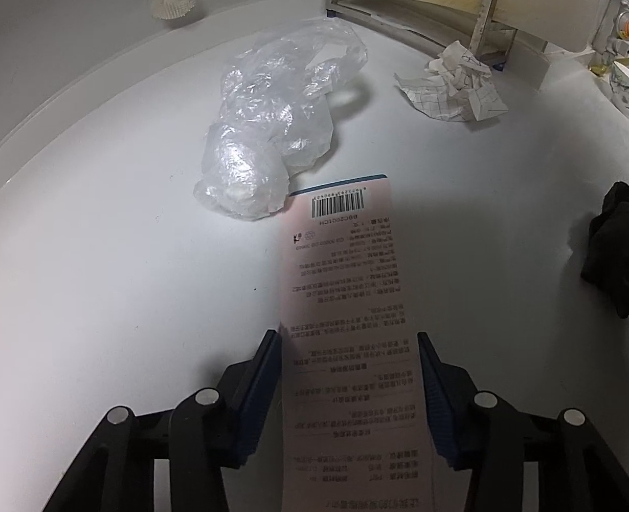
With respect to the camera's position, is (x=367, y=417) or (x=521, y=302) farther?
(x=521, y=302)

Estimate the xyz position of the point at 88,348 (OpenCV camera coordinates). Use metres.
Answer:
(-0.120, 0.047, 0.127)

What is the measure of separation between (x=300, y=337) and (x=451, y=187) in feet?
0.397

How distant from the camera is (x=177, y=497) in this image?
44 mm

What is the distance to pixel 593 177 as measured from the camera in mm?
176

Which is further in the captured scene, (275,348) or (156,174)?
(156,174)

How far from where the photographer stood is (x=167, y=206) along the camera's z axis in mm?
168

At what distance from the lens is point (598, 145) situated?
0.199 metres

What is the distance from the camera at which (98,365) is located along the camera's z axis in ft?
0.404

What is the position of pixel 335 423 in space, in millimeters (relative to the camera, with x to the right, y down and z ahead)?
(6, 60, 102)

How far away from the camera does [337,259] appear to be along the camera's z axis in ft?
0.443

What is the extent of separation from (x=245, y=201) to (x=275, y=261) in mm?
31

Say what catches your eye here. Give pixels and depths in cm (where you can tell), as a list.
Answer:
- crumpled checked paper [454, 85]: 17.1 cm
- crumpled clear plastic bag [270, 126]
- long pinkish printed box [352, 325]: 11.7 cm

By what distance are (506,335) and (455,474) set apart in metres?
0.069

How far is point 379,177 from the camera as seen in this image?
0.542 feet

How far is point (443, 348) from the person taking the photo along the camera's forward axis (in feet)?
0.405

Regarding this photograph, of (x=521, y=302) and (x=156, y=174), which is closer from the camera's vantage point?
(x=521, y=302)

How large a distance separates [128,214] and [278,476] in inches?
6.41
